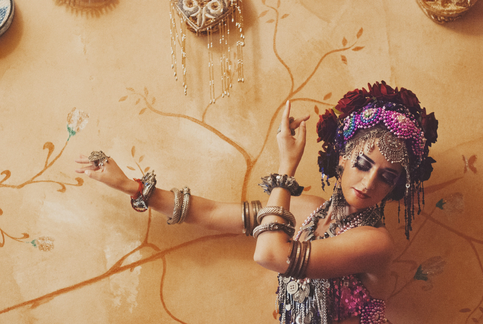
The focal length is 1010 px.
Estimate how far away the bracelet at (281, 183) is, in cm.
222.0
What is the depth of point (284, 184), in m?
2.203
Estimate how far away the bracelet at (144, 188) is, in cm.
231.0
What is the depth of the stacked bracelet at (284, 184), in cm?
222.0
